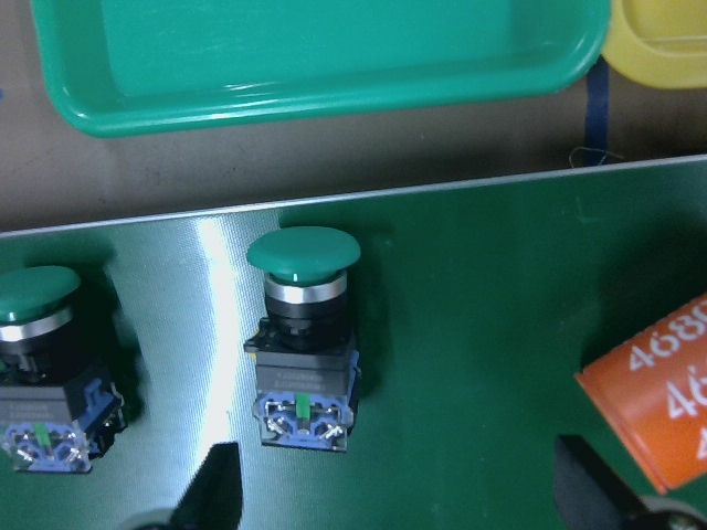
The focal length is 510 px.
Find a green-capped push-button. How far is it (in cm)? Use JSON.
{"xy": [303, 256], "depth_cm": 16.7}
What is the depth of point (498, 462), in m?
0.208
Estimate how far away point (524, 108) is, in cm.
24.4
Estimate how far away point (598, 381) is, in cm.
17.0
